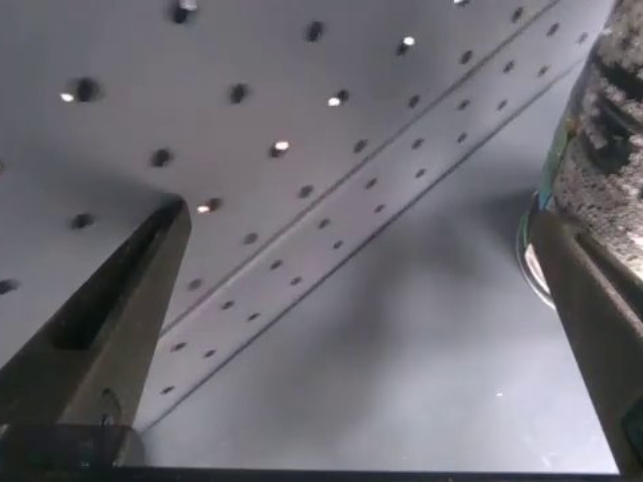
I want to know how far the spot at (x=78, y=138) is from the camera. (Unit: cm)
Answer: 9.3 cm
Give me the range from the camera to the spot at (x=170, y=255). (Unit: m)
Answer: 0.112 m
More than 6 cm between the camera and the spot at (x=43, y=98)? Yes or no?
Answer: Yes
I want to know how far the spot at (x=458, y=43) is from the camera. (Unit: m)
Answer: 0.149 m
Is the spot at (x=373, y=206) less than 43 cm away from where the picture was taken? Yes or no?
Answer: Yes
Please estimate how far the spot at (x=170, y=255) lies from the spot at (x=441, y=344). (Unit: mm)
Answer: 120 mm
